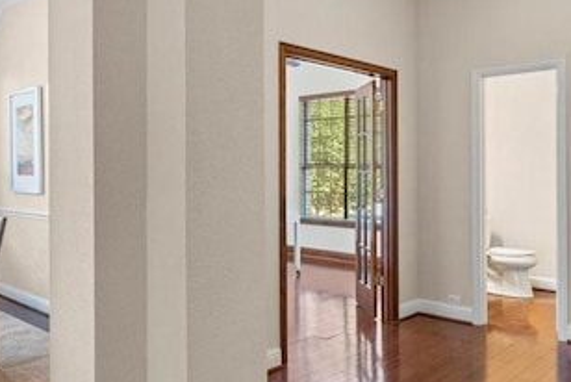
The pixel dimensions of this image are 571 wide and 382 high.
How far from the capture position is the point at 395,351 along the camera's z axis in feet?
12.7

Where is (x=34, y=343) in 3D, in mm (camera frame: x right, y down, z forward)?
(-1768, 1086, 4276)

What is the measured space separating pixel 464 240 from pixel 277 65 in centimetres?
212

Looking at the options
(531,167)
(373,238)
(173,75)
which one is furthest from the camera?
(531,167)

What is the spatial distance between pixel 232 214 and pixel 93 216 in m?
0.42

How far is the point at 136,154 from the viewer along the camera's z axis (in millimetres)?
1881

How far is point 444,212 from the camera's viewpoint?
182 inches

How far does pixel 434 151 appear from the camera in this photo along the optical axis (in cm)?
466

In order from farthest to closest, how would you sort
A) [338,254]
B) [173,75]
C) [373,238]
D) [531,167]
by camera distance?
1. [338,254]
2. [531,167]
3. [373,238]
4. [173,75]

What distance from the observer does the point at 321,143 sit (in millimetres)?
7630

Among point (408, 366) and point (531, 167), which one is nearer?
point (408, 366)

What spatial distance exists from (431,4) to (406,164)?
4.50ft

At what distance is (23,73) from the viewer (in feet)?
17.8

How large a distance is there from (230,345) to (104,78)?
3.10 feet

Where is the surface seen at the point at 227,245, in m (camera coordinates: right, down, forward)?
(-0.18, 0.18, 1.89)

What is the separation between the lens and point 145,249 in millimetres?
1916

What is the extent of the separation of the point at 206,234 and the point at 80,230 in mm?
390

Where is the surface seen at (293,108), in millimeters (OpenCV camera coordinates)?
(147, -1165, 7879)

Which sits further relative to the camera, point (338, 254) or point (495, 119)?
point (338, 254)

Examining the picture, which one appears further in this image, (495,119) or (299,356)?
(495,119)

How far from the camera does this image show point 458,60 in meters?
4.45

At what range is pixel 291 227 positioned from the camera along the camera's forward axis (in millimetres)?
7831

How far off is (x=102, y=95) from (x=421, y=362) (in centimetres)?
273
